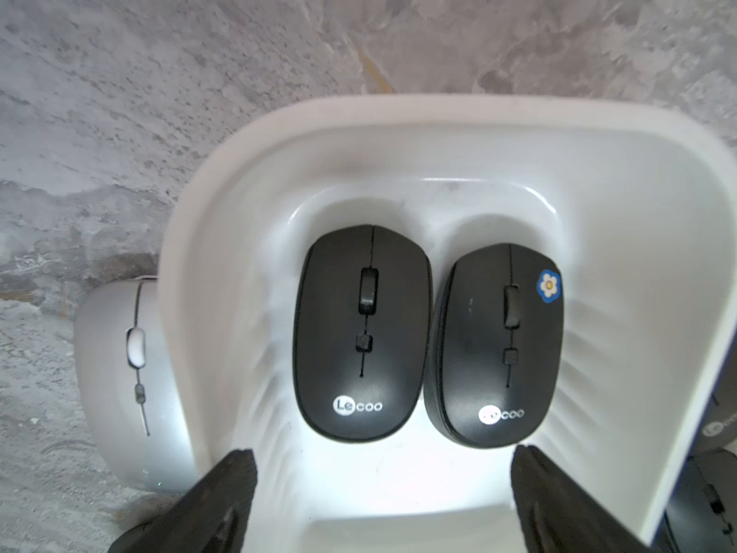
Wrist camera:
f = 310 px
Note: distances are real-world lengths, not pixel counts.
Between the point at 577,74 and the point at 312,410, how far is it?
171 mm
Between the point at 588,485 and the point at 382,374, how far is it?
113 mm
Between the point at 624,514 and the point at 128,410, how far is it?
214 mm
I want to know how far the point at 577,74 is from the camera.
124 mm
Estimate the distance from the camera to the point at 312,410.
131 mm
